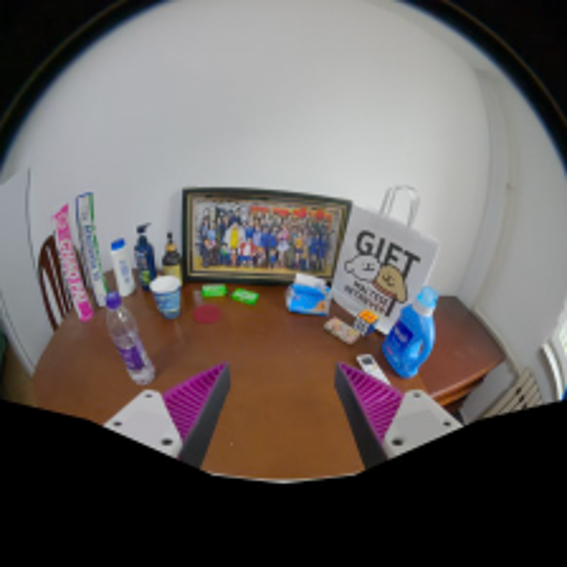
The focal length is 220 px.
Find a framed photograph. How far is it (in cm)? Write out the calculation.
Location: (229, 234)
Opposite edges: (267, 191), (267, 282)
Size in the image = 282 - 191 = 91 px
Physical size ≈ 32.9 cm
Distance = focal length × physical size / size in the image = 220 × 32.9 / 91 = 79.5 cm
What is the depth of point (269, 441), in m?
0.340
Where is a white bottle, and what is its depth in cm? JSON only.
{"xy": [122, 269], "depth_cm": 60.0}
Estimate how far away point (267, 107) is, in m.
0.590
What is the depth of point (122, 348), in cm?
32.3
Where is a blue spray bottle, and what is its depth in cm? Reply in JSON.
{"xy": [411, 340], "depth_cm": 47.8}
